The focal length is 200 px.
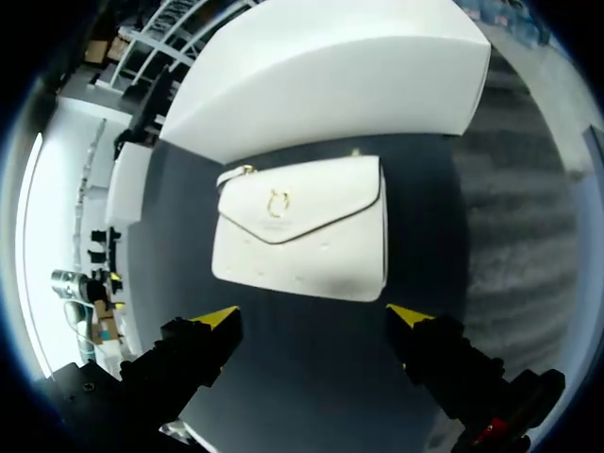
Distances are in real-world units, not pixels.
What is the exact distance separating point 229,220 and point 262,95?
143 mm

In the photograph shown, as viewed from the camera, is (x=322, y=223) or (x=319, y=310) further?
(x=319, y=310)

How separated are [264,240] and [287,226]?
1.09 inches

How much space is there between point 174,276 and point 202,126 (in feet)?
1.224

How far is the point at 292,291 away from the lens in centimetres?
17.9

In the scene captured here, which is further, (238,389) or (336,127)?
(238,389)

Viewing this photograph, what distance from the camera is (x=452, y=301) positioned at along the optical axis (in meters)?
0.168

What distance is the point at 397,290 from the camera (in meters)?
0.197

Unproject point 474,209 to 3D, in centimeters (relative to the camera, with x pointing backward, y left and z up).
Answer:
(-16.4, -17.6, 2.6)

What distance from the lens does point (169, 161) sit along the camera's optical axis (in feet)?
1.552

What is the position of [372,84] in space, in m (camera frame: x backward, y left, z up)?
(-0.136, -0.054, 0.134)

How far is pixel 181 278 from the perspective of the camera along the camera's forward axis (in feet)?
1.254

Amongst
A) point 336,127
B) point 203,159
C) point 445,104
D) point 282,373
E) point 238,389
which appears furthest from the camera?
point 203,159

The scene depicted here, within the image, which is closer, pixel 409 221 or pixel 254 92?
pixel 254 92

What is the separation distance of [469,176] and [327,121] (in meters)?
0.176

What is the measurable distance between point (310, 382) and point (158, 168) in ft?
2.477

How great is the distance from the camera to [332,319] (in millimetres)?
226

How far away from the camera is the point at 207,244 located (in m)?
0.339

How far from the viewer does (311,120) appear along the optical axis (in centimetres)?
20.6

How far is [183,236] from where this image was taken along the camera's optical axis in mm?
384

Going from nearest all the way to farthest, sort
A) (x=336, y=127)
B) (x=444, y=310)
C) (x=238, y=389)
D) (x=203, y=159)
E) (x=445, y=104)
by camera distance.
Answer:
(x=445, y=104) → (x=444, y=310) → (x=336, y=127) → (x=238, y=389) → (x=203, y=159)

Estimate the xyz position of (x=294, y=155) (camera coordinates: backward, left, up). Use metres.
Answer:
(-0.267, 0.024, 0.112)

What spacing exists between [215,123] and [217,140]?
0.046 meters
